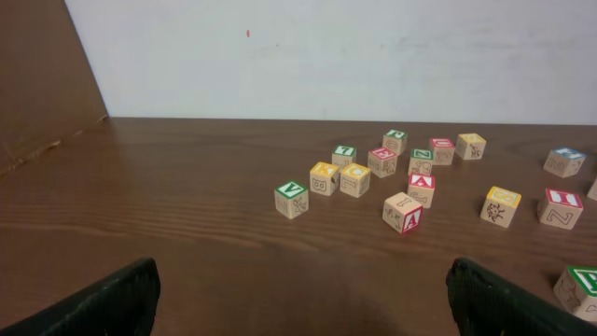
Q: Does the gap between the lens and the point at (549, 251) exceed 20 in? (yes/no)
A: no
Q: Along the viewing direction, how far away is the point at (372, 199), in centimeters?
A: about 39.0 cm
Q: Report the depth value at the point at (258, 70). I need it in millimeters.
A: about 586 mm
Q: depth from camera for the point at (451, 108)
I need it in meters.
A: about 0.577 m
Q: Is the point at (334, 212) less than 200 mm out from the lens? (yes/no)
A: no
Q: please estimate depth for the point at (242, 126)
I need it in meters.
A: about 0.606 m
